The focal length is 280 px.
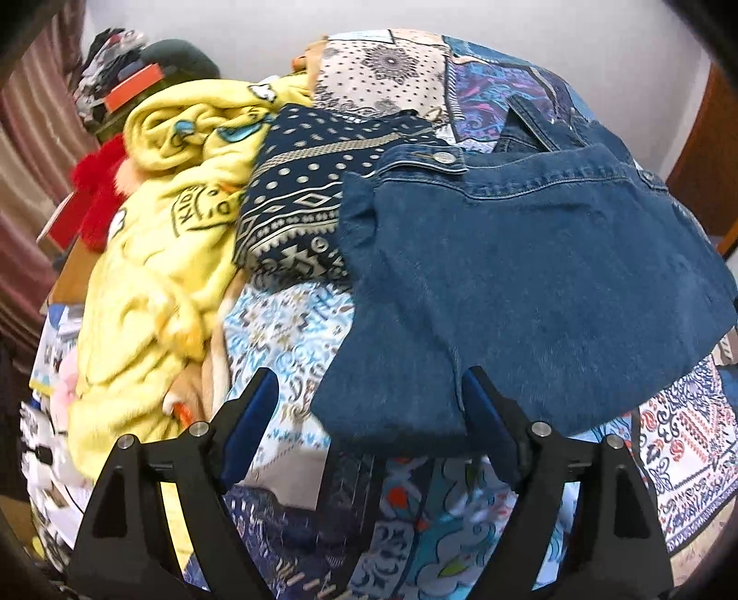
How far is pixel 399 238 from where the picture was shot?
0.598ft

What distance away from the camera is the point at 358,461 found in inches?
5.94

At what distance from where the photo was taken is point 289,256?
18.8cm

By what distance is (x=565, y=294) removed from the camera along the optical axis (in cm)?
14.6

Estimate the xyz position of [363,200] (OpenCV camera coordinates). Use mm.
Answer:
(-5, -67, 188)

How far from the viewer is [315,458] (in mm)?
151

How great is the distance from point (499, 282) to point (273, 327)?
6.11 inches

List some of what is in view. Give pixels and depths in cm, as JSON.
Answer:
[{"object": "patchwork bedspread", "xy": [286, 333], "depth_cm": 19.4}, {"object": "blue denim garment", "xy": [531, 277], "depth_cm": 15.8}, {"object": "navy patterned cloth", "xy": [305, 194], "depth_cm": 20.8}, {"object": "crumpled yellow blanket", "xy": [162, 240], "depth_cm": 21.0}]

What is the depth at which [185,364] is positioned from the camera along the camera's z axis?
7.52 inches

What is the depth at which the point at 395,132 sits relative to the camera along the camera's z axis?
29.4cm

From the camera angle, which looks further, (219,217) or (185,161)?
(185,161)

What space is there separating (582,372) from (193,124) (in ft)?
1.356

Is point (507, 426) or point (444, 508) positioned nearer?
point (507, 426)

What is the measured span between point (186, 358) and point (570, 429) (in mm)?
267

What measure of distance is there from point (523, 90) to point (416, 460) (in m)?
0.565

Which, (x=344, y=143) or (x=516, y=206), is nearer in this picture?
(x=516, y=206)

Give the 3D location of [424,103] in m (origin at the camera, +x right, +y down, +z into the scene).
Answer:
(0.089, -0.321, 0.383)

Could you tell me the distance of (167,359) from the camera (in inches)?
7.35
